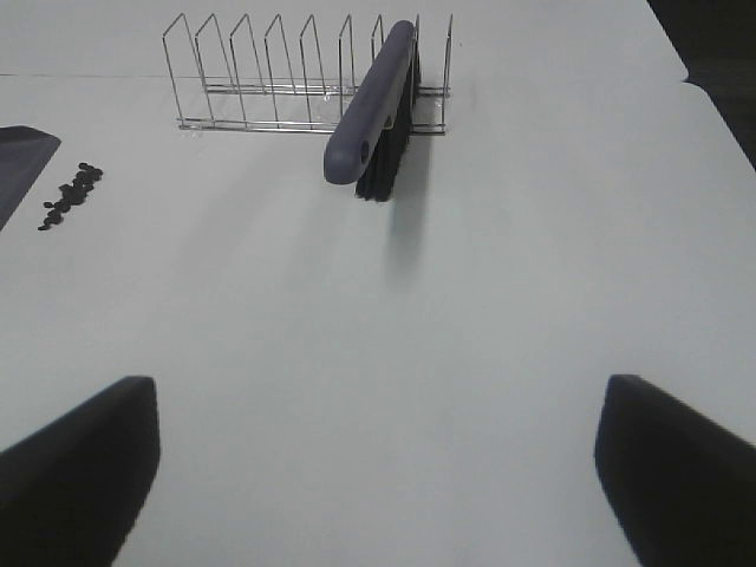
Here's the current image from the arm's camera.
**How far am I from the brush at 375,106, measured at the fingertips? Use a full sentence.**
The gap between the jaw tips and the brush at 375,106 is about 36.9 centimetres.

